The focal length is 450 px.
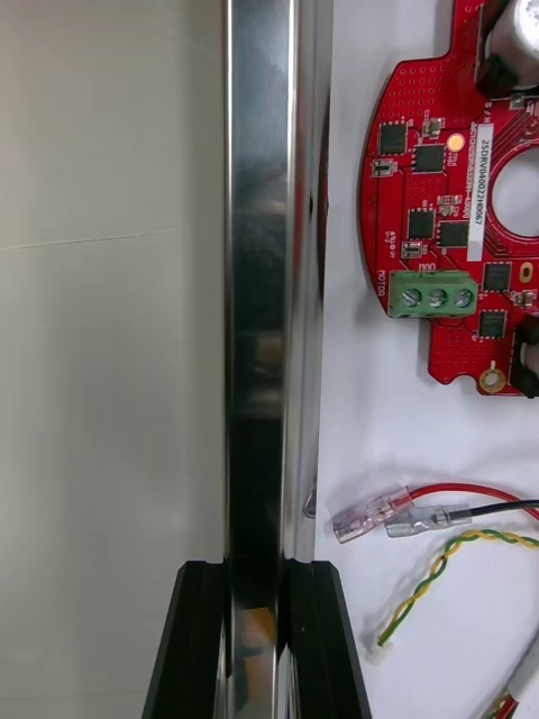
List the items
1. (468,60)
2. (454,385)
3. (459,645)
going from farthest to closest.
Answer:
(459,645), (454,385), (468,60)

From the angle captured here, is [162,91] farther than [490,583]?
No

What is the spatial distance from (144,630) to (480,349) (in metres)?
0.122

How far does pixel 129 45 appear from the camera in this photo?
9.1 centimetres

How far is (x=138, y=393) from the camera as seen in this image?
0.362 ft

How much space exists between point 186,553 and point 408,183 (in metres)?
0.109

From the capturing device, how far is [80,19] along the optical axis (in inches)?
3.55

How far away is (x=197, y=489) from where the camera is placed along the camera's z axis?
0.117 meters

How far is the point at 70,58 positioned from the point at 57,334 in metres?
0.059

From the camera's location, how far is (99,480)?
4.58 inches

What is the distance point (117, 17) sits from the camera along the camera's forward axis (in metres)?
0.090

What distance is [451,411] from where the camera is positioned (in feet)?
0.369

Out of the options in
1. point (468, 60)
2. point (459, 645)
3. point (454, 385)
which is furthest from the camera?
point (459, 645)

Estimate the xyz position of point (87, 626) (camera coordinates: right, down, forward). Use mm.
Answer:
(-51, 78, 129)

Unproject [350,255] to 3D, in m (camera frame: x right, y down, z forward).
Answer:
(0.021, -0.024, 0.102)

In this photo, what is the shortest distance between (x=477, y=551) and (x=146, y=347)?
10.6cm

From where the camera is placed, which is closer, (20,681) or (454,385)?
(454,385)

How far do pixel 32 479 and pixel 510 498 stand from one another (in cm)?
12.8

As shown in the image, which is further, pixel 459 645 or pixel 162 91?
pixel 459 645

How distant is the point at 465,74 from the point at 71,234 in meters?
0.091

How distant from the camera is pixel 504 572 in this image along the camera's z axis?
0.411 feet

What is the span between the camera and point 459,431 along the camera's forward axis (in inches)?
4.48

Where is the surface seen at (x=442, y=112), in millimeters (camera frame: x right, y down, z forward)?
(39, -52, 93)
